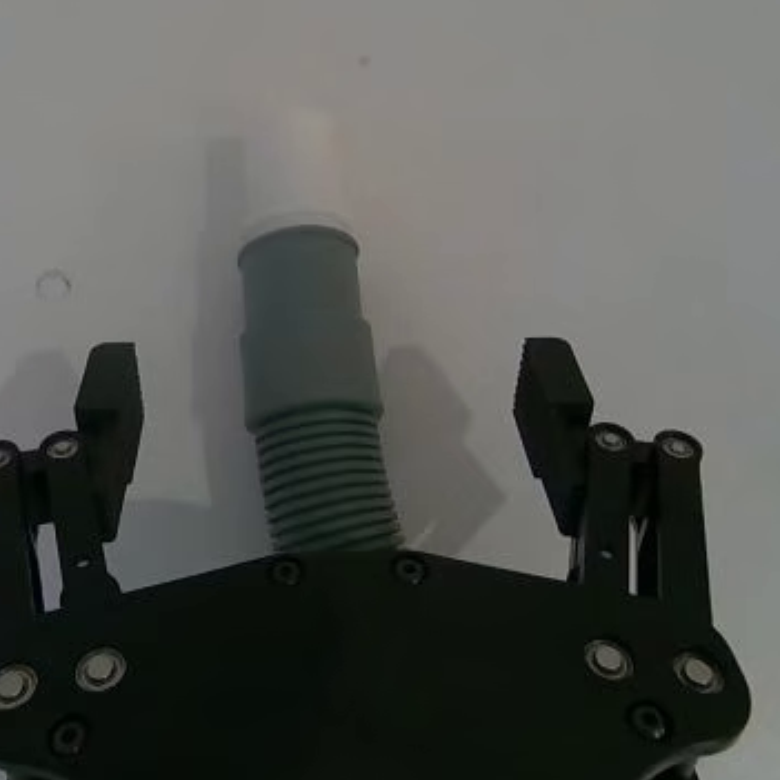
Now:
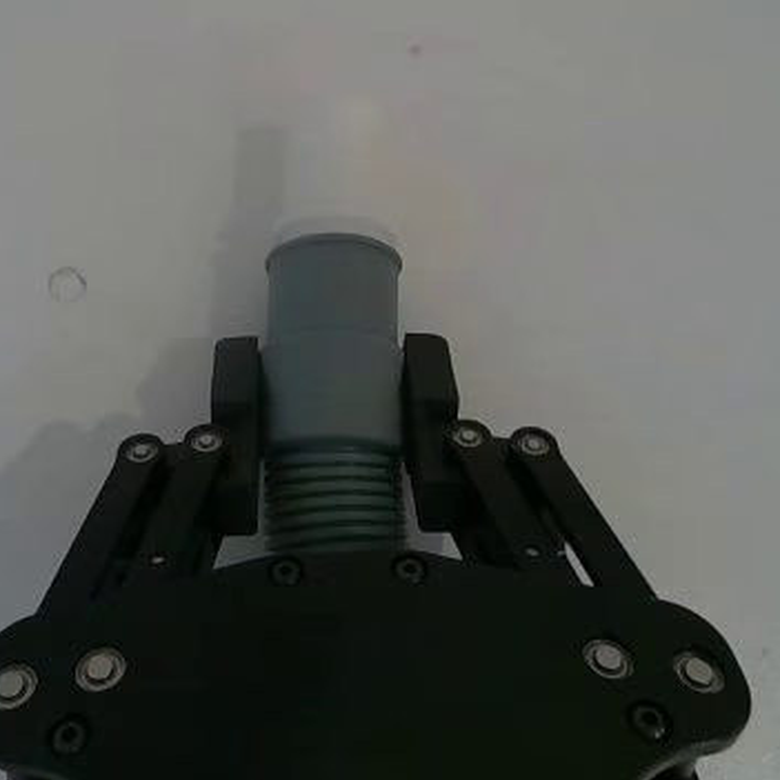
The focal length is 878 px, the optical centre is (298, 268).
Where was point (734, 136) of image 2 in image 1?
[657, 124]
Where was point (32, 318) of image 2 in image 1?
[23, 318]
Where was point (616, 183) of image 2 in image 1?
[548, 172]
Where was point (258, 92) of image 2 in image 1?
[221, 107]
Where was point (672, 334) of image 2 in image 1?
[600, 306]
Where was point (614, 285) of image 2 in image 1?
[547, 265]
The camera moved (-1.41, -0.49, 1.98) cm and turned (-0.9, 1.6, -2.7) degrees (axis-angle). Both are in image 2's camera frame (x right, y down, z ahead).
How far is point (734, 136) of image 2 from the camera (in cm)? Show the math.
In image 1: (657, 124)
Lens distortion: small
Without the rotation = (657, 124) rotated by (0.9, -1.6, 2.7) degrees = (636, 128)
Parallax in x = 636 - 734 = -98 px
Pixels from centre = 636 - 298 = 338 px
Depth = (focal length · move right - pixels from centre · move ahead) / parallax = (878 · (-1.41) - 338 · 1.98) / (-98) = (-1237.98 - 669.24) / (-98) = -1907.22 / (-98) = 19.5 cm
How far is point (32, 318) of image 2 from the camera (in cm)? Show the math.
In image 1: (23, 318)
Lens distortion: small
Without the rotation = (23, 318) rotated by (0.9, -1.6, 2.7) degrees = (-6, 291)
Parallax in x = -6 - 32 = -38 px
Pixels from centre = -6 - 298 = -304 px
Depth = (focal length · move right - pixels from centre · move ahead) / parallax = (878 · (-1.41) - (-304) · 1.98) / (-38) = (-1237.98 - (-601.92)) / (-38) = -636.06 / (-38) = 16.7 cm
